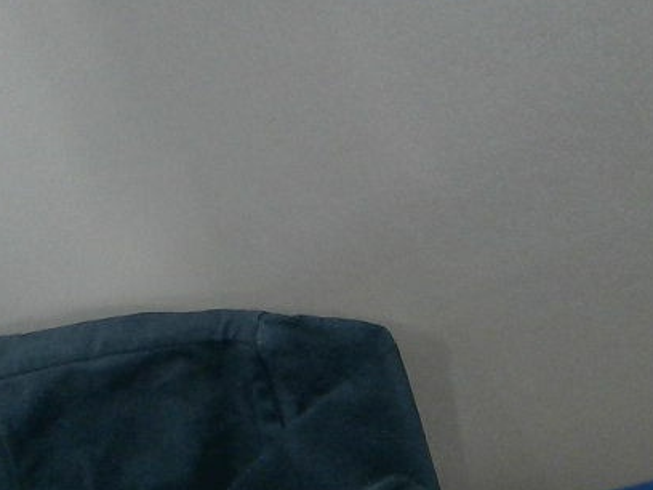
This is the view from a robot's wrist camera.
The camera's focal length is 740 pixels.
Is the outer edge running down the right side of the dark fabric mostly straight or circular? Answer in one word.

Straight

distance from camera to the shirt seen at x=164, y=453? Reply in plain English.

The depth is 28.6 centimetres.

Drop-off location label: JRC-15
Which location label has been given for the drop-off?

JRC-15

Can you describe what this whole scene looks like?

A piece of dark blue-green fabric with visible seams lies in the lower left on a plain, greyish surface. The lighting is dim, and most of the surface is empty. A bit of bright blue shows at the bottom right corner.

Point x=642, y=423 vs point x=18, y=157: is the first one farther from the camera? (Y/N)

N

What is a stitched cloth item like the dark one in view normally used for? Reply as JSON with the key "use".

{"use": "wearing as clothing"}

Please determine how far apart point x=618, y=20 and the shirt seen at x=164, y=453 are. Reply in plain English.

About 22.0 centimetres.

